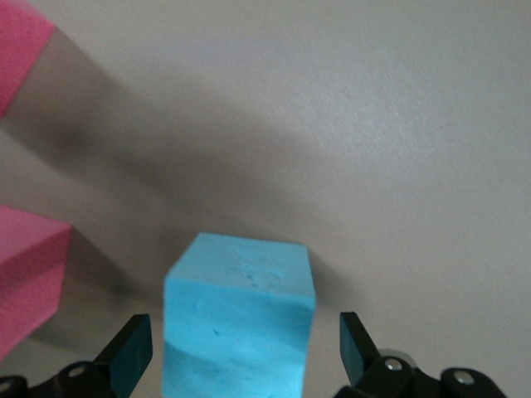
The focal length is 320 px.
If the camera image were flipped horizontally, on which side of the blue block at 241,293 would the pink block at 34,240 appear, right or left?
right
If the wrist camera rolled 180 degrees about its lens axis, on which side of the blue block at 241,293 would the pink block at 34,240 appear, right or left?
right
